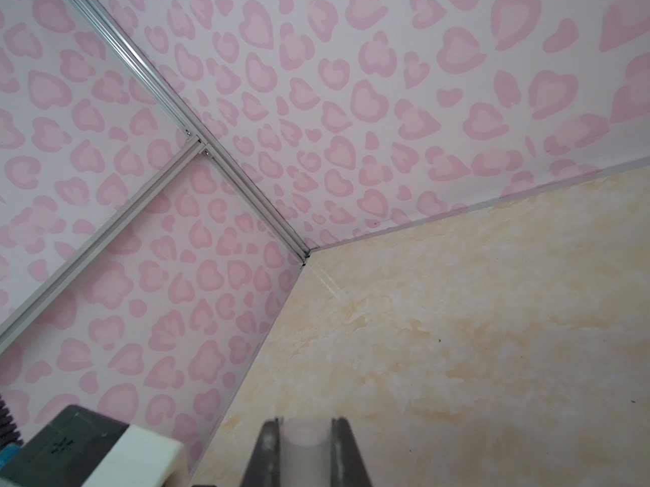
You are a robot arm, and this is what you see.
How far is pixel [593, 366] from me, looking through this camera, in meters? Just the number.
0.352

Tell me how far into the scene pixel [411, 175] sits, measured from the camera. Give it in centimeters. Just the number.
67.4

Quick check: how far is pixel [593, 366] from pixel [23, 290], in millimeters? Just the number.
819

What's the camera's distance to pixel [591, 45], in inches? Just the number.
17.5

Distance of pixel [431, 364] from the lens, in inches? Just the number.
18.3

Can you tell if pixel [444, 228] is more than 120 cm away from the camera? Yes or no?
No

